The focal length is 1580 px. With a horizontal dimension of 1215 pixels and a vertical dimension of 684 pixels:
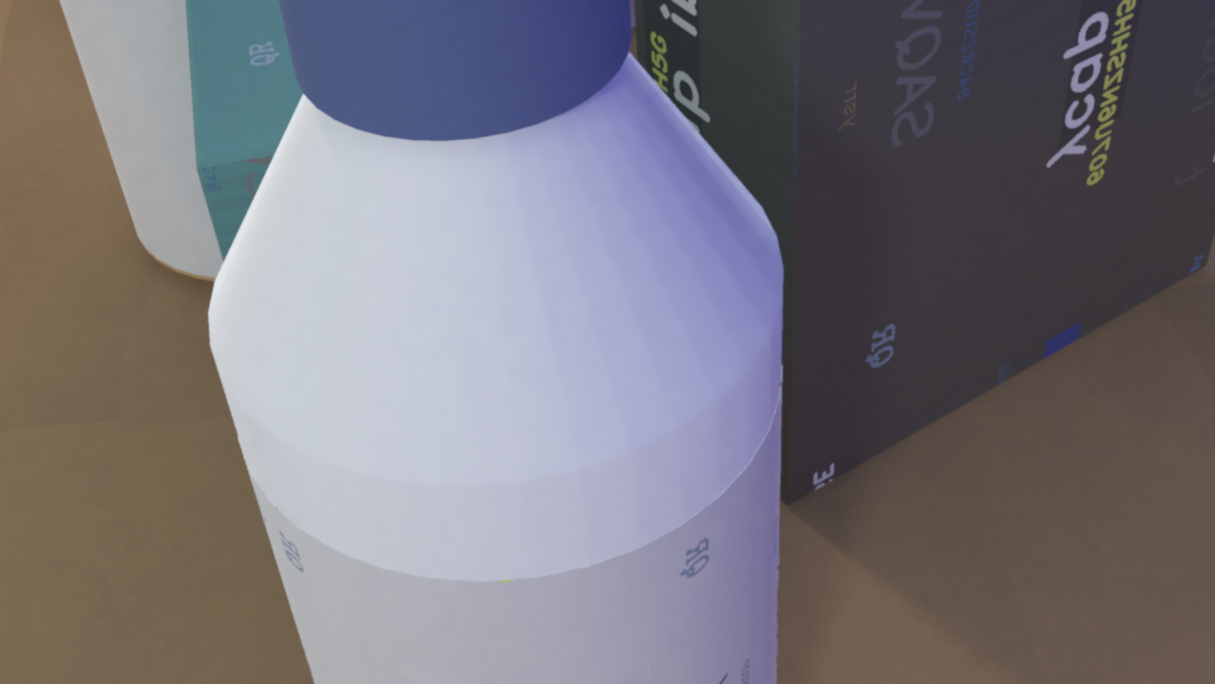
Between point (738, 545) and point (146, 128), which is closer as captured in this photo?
point (738, 545)

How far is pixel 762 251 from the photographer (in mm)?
153

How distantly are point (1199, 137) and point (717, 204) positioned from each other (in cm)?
14.6

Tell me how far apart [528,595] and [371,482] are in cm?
1.9

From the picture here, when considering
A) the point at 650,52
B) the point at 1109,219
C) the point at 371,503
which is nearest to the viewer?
the point at 371,503

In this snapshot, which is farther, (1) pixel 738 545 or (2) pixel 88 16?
(2) pixel 88 16

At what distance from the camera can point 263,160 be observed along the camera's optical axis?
18.6 centimetres

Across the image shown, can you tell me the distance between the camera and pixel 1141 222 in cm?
26.6

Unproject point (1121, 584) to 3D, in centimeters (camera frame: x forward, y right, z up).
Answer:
(23.7, 7.7, -3.6)

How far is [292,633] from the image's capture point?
240mm

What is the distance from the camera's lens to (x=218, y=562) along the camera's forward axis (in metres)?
0.25

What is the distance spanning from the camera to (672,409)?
0.14m

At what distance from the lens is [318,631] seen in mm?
166

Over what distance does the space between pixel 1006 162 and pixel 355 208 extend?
0.13m

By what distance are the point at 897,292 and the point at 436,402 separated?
11.7 cm

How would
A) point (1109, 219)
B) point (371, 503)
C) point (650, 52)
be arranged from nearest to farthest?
point (371, 503) < point (650, 52) < point (1109, 219)

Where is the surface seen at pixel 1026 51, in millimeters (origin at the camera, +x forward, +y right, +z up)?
(222, 59, 41)

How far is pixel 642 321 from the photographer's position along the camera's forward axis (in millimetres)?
138

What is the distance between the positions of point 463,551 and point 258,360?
0.03 metres

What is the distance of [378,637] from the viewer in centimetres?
15.6

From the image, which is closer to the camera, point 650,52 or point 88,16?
point 650,52

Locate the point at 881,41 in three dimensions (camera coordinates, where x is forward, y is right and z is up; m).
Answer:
(0.203, 0.035, 0.039)

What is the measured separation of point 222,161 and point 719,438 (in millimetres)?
74
